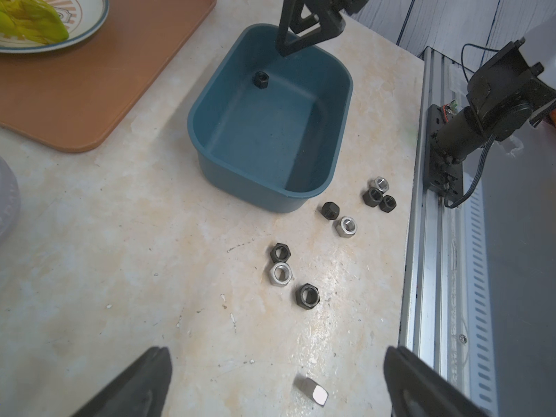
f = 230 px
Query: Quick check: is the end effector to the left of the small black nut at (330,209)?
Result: Yes
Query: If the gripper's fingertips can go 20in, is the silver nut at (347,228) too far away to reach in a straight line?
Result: No
